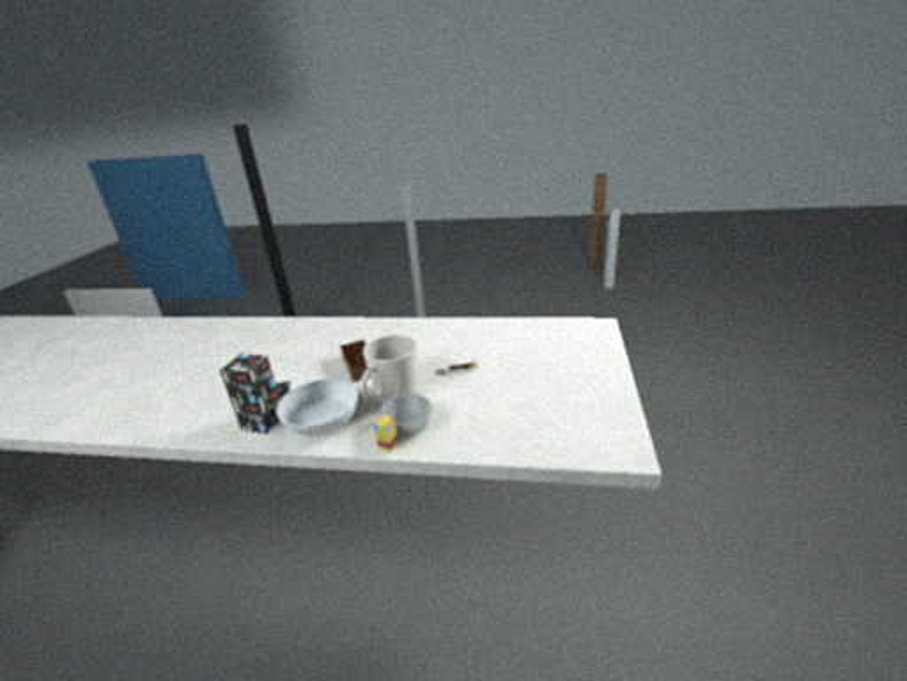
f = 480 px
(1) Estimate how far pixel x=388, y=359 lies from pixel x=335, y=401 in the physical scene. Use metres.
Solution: 0.129 m.
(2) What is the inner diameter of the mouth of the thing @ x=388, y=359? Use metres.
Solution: 0.093 m.
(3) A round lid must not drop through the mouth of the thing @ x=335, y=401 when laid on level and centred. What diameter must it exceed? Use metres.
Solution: 0.138 m.
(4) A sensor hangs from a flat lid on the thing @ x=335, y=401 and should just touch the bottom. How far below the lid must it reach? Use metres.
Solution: 0.036 m.
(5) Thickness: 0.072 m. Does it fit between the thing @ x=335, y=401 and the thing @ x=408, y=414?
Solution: No.
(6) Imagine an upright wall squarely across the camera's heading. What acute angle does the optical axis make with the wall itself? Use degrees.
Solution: 61 deg.
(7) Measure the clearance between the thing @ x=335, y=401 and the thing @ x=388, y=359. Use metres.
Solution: 0.010 m.
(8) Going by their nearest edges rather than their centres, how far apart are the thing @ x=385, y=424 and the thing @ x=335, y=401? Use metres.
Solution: 0.071 m.
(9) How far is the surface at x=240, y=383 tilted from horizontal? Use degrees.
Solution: 90 deg.
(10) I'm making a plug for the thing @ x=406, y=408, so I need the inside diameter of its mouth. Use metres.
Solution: 0.080 m.
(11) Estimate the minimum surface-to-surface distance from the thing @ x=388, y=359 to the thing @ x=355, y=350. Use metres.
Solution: 0.029 m.
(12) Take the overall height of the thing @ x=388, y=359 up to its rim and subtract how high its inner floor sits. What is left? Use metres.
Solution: 0.092 m.
